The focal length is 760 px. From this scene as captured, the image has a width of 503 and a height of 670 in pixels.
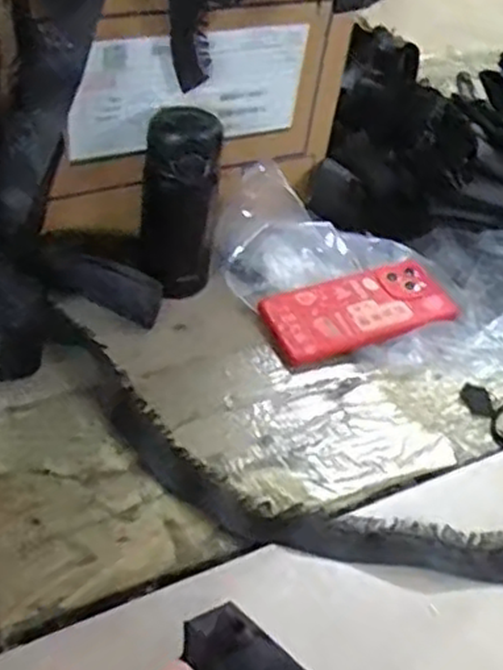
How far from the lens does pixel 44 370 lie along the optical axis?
1.909ft

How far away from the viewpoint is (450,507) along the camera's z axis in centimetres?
52.1

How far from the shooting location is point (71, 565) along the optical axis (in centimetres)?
47.8

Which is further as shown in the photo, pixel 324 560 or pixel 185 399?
pixel 185 399

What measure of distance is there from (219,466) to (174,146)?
244 millimetres

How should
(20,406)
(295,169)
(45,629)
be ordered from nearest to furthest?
(45,629) → (20,406) → (295,169)

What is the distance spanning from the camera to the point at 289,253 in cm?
68.3

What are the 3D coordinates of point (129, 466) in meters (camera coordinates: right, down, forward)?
(-0.085, 0.091, 0.539)

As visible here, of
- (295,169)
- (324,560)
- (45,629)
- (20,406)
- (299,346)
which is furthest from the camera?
(295,169)

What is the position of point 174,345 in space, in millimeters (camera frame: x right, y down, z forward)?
(-64, 8, 630)

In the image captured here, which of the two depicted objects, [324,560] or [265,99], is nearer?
[324,560]

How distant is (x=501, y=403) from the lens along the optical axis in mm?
617

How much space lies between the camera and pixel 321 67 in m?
0.655

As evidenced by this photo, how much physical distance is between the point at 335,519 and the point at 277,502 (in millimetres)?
41

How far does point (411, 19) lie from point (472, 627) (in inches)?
36.54

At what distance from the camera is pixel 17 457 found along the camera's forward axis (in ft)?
1.746

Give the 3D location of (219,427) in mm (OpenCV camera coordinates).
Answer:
(-24, 68, 572)

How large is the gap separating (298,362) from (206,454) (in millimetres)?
120

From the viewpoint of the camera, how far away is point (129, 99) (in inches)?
22.83

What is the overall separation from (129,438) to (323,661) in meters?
0.198

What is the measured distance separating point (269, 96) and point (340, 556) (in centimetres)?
38.2

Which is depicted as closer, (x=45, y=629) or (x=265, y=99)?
(x=45, y=629)

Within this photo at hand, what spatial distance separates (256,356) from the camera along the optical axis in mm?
627
